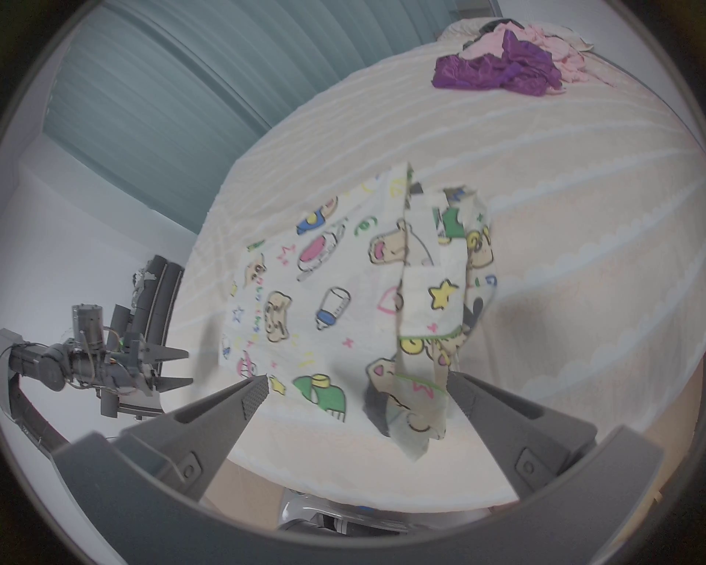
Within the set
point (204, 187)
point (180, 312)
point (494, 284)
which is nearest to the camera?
point (494, 284)

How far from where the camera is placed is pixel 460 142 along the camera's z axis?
18.8 cm

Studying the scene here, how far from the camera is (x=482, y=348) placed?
11.4cm

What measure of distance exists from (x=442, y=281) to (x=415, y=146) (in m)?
0.215

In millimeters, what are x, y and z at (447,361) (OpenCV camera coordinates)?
(61, 50, 109)

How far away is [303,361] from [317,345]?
20 mm

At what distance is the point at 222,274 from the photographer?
0.376m

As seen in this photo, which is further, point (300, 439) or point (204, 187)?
point (204, 187)

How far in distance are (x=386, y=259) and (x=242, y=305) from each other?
184 millimetres

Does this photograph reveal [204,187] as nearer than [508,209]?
No

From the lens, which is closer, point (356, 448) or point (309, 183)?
point (356, 448)

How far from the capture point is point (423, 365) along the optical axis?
113mm

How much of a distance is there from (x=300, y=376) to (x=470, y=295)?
0.140 metres

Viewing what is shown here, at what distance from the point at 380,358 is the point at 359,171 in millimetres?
254

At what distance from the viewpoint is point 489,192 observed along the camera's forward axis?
0.150 m

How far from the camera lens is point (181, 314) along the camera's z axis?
480mm

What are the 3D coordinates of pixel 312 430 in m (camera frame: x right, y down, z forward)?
(-0.037, 0.138, 0.149)

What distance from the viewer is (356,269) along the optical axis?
14.8 centimetres

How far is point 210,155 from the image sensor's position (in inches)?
45.19

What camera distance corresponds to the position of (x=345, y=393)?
121mm

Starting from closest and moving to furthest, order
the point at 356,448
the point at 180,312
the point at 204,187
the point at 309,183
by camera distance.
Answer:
the point at 356,448 → the point at 309,183 → the point at 180,312 → the point at 204,187

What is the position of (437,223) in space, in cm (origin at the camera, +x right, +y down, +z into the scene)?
(5.9, -4.2, 12.3)

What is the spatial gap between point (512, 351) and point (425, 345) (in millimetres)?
65
